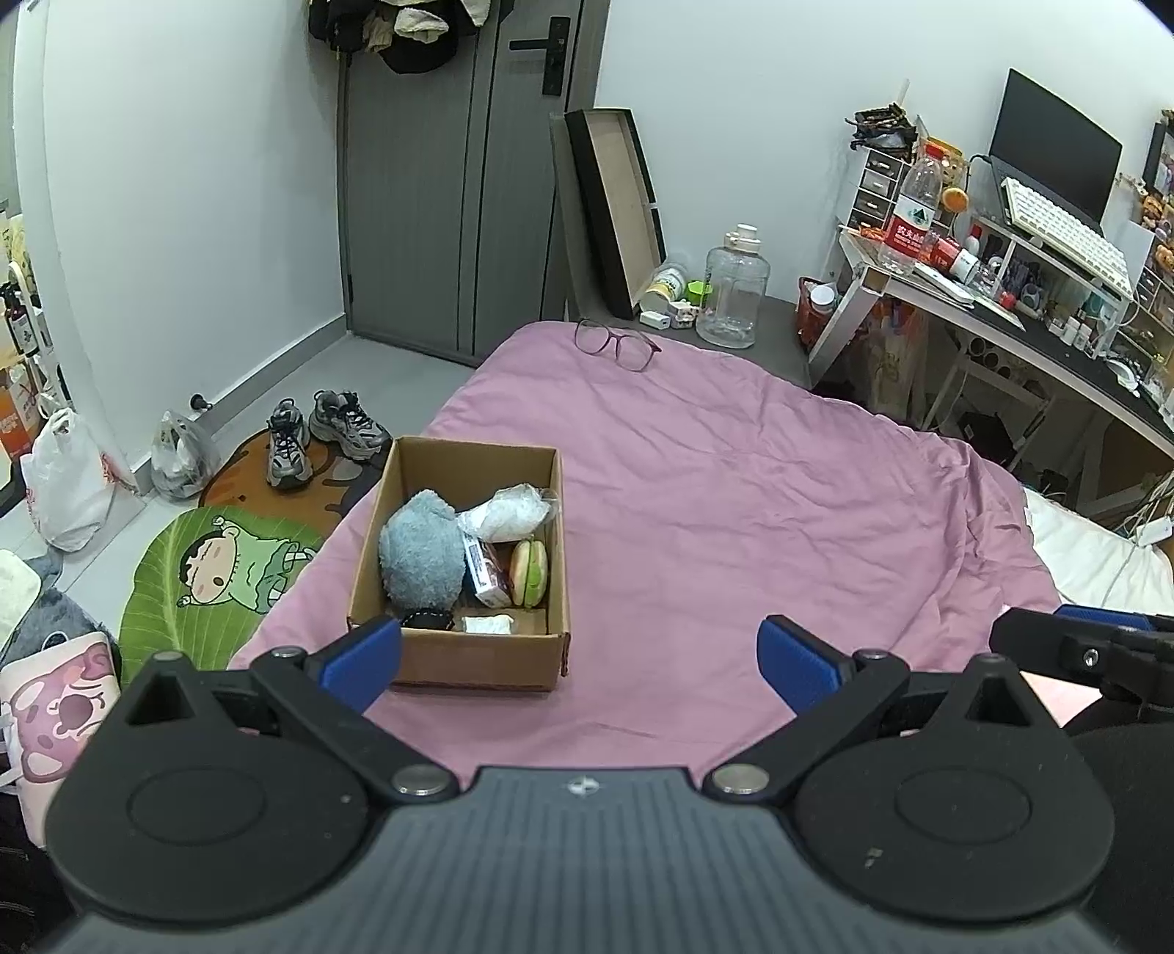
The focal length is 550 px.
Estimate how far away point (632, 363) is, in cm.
81.2
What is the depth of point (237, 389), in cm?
132.0
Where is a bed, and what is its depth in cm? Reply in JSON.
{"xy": [734, 514], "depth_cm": 60.5}
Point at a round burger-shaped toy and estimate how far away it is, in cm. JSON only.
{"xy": [530, 572], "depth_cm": 46.2}
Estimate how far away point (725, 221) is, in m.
1.176
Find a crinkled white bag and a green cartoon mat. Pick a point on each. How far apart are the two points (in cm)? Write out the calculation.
Crinkled white bag: at (506, 509), depth ≈ 44.7 cm
Green cartoon mat: at (220, 572), depth ≈ 97.2 cm
Difference in the image plane ≈ 72.4 cm
Depth difference = 97.2 − 44.7 = 52.5 cm
Straight-line distance = √(difference in the image plane² + depth difference²) = √(72.4² + 52.5²) = 89.4 cm
